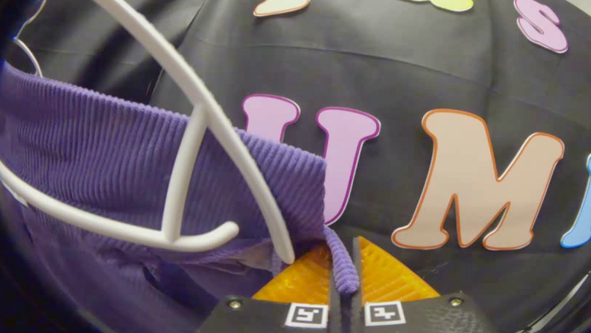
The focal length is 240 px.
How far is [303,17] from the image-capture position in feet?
1.44

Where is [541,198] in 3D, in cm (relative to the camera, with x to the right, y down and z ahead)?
(49.3, 10.0, 27.2)

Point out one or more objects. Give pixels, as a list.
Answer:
- garment [95, 151]

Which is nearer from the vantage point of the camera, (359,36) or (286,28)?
(359,36)

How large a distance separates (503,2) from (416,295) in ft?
2.47

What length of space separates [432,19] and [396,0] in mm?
106

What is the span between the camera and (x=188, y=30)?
0.53 metres

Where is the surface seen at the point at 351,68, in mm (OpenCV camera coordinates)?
(100, -212, 398)

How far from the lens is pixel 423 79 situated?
34.7 centimetres

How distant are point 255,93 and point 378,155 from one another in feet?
0.97

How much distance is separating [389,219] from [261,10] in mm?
640

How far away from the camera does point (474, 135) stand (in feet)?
0.99

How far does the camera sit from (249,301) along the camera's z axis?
0.07m

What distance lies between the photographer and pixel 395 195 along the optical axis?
0.38 meters

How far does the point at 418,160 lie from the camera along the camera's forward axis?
1.174 feet

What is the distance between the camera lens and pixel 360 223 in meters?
0.41

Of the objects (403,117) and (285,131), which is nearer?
(403,117)

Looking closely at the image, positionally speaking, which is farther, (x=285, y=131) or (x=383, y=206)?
(x=285, y=131)
